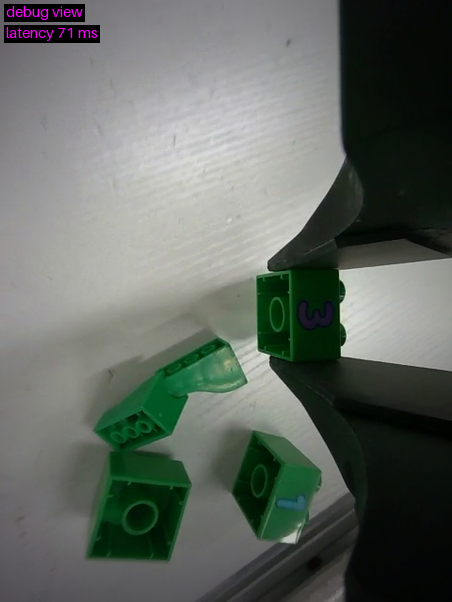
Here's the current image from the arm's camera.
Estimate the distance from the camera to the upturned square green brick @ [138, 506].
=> Maybe 15 centimetres.
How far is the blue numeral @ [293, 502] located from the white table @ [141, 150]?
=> Around 15 centimetres.
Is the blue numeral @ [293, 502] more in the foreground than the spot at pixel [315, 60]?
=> yes
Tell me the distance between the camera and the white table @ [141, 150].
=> The camera is 15 centimetres from the white table @ [141, 150].
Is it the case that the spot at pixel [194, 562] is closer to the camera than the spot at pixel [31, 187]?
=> no
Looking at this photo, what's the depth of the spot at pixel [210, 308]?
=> Depth: 16 centimetres.
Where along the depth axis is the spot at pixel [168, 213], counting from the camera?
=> Maybe 15 centimetres.
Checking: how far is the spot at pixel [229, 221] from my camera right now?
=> Looks like 16 centimetres.
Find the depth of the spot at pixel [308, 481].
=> It's about 15 centimetres away.
